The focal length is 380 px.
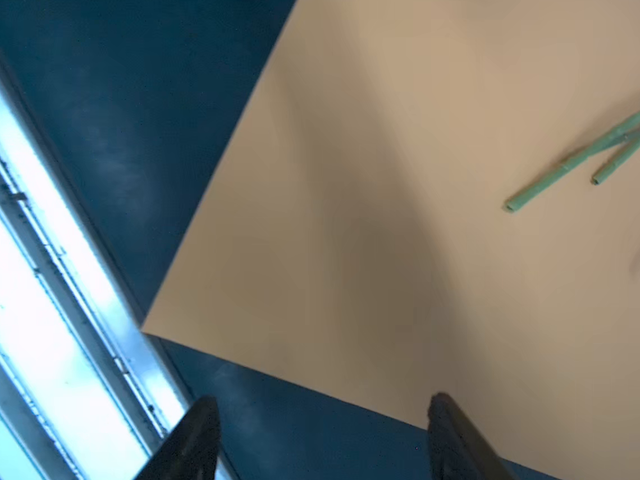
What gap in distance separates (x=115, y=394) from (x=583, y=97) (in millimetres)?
277

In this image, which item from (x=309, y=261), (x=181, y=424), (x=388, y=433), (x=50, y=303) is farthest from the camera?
(x=388, y=433)

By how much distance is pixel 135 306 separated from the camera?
0.147m

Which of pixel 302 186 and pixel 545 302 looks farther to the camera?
pixel 545 302

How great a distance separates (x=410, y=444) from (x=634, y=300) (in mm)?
173

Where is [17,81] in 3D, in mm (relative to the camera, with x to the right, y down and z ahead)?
(-106, -52, 125)

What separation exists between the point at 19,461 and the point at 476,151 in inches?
9.08

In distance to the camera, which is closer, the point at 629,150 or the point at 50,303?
the point at 50,303

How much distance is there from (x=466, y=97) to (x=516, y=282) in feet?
0.324

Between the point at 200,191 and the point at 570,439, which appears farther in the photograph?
the point at 570,439

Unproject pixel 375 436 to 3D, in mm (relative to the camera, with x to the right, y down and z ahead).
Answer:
(27, 89, 194)

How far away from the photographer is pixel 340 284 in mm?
178

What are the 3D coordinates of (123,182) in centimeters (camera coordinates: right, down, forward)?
(-7.5, -2.1, 14.1)

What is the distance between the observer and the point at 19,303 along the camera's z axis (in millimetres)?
134

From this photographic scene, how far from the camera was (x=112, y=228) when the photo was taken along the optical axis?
142 millimetres

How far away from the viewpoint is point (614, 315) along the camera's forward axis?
243mm

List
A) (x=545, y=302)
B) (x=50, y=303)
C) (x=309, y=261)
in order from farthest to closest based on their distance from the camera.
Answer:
1. (x=545, y=302)
2. (x=309, y=261)
3. (x=50, y=303)

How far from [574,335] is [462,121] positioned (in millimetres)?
141

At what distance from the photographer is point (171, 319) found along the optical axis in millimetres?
153

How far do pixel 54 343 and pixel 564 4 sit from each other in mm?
292

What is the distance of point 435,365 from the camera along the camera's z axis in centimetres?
20.1

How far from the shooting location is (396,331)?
0.191 metres

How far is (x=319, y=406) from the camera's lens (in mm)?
182
